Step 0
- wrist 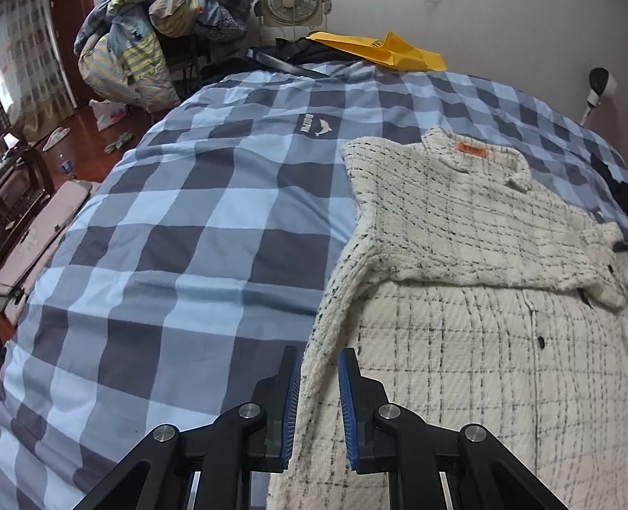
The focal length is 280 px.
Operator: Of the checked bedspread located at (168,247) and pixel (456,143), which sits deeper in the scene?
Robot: Pixel (456,143), it's more distant.
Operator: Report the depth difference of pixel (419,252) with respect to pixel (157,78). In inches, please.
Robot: Around -27.5 inches, I think.
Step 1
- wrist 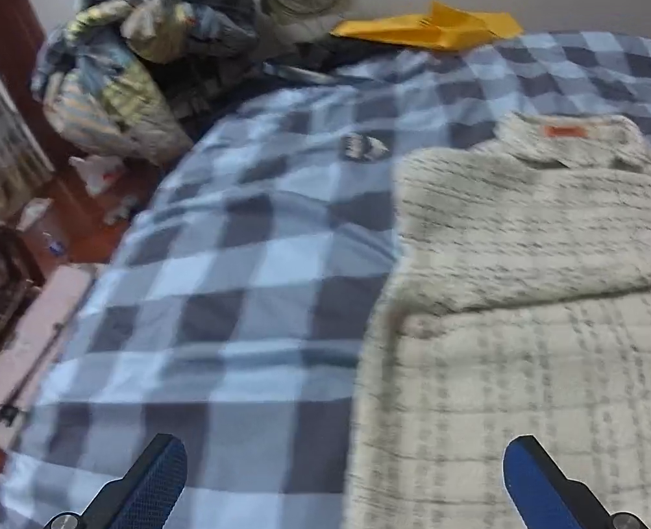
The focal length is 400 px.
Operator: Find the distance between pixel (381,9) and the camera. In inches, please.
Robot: Approximately 67.2 inches.
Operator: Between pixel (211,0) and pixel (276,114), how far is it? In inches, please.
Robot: Best guess: 38.3 inches.
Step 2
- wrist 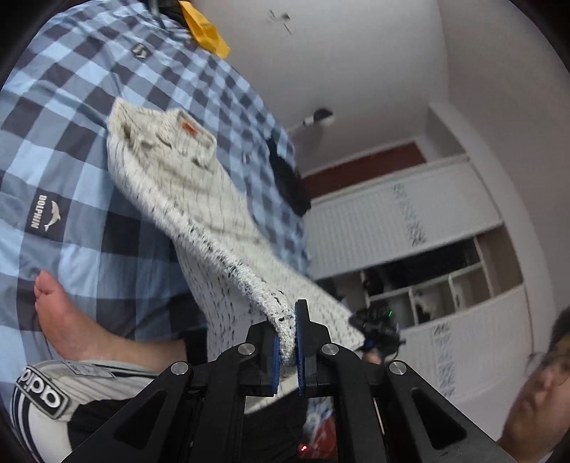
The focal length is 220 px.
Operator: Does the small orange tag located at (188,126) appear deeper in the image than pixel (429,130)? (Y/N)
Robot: N
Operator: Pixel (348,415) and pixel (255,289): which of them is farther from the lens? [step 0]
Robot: My answer is pixel (255,289).
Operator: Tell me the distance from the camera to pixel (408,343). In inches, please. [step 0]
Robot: Depth: 9.3 inches.
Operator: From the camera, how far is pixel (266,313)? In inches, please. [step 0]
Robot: 10.4 inches from the camera.
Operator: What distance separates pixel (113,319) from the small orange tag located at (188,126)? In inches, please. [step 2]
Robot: About 21.4 inches, straight-line.
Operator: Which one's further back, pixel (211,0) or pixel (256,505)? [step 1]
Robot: Pixel (211,0), it's more distant.
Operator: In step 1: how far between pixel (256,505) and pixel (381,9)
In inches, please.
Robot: It comes to 82.4 inches.
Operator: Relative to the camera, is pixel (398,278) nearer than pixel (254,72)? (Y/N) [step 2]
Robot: N
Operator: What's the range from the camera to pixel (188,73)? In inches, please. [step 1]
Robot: 58.9 inches from the camera.
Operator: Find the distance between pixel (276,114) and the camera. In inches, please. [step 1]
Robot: That's 29.9 inches.
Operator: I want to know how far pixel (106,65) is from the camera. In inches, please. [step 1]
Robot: The depth is 46.1 inches.
